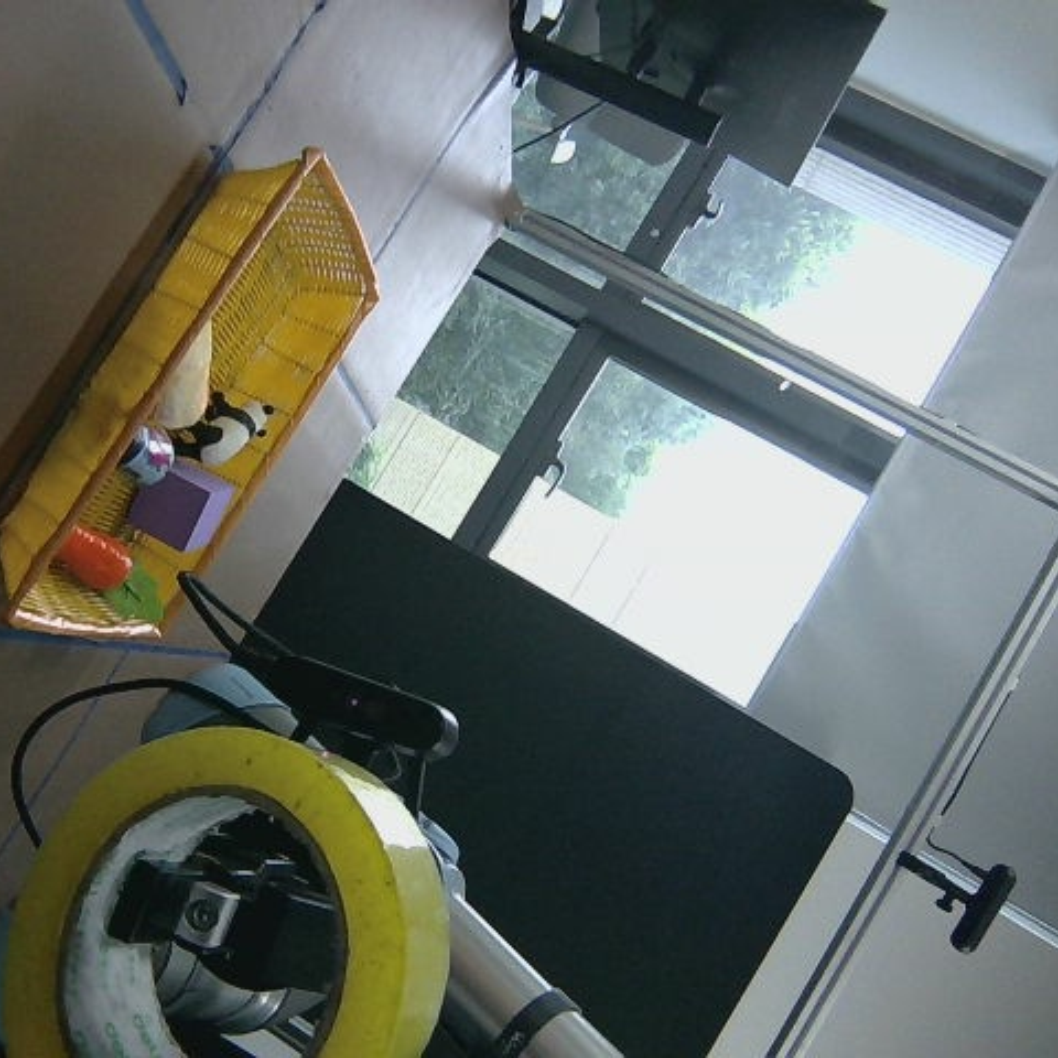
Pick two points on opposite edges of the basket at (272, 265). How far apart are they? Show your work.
Physical span ≈ 40.1 cm
Edge pixels: (47, 632), (336, 178)
Span in pixels = √((336 - 47)² + (632 - 178)²) = 538 px
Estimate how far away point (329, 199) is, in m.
0.796
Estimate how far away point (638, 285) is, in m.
1.518
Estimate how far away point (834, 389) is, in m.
1.480
